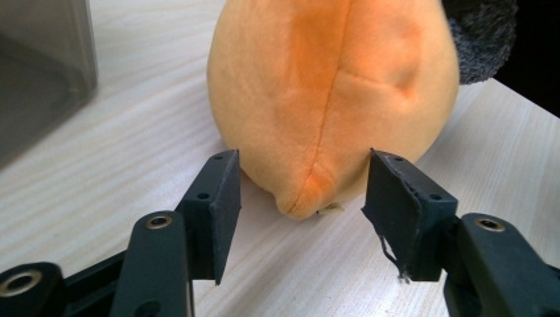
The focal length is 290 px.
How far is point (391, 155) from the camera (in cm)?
9.4
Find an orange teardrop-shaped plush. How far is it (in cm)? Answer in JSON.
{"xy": [333, 70], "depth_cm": 10.6}
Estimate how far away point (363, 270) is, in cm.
15.4
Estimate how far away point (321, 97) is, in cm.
10.9
